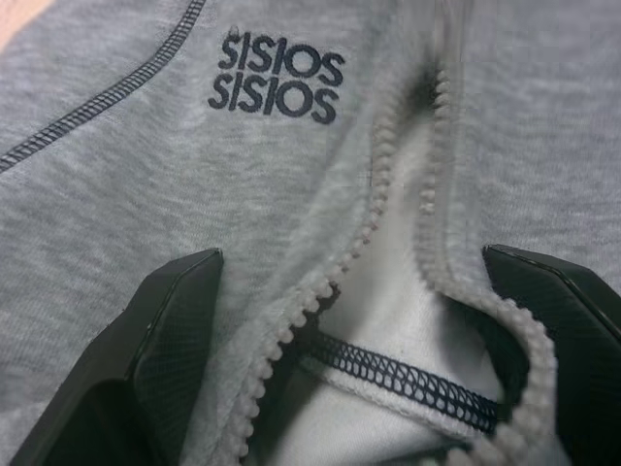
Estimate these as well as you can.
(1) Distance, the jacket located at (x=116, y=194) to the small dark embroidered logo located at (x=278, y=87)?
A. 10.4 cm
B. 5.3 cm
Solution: B.
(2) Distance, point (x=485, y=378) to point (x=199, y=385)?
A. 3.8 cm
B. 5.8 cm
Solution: B.
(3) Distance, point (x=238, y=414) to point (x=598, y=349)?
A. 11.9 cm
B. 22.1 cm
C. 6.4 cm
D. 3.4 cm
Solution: C.
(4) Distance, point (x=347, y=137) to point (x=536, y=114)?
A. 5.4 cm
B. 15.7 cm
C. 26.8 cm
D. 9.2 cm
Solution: A.
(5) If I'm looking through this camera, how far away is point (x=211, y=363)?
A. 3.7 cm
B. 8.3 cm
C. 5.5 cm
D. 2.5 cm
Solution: B.
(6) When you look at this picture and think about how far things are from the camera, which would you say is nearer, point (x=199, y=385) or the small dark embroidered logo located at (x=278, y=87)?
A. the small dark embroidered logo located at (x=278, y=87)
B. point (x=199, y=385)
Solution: B.
